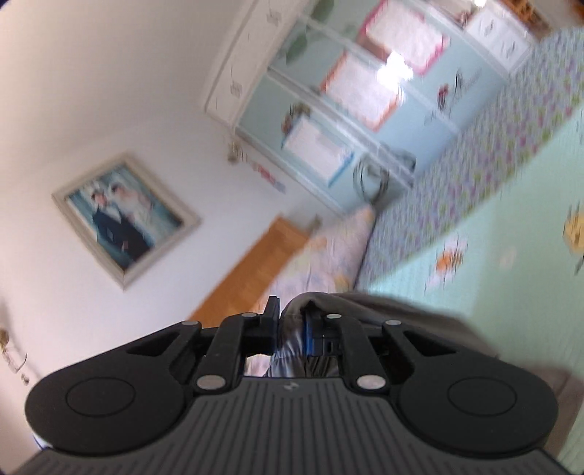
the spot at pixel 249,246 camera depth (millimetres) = 1963
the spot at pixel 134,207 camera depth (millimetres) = 1630
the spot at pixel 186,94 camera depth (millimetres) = 2342
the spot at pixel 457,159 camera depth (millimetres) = 1041
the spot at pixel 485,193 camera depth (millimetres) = 669
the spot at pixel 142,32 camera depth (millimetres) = 1287
